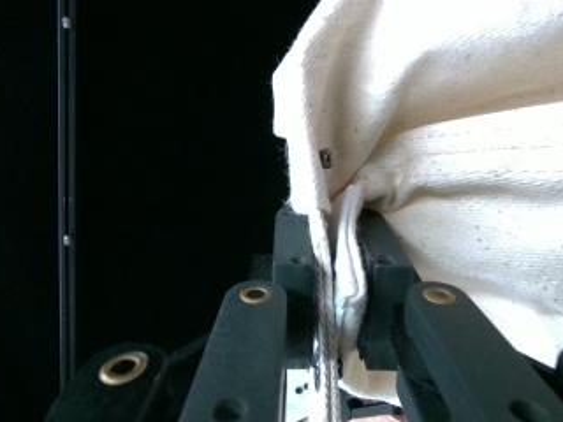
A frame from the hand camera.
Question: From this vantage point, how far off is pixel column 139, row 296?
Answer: 1.129 m.

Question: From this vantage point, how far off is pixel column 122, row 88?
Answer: 0.972 m.

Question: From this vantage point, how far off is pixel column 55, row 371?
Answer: 1.081 m.

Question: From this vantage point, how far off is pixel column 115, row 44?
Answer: 0.941 m.

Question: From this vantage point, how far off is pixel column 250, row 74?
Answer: 1.089 m.

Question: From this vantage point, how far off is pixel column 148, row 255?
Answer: 1.108 m.

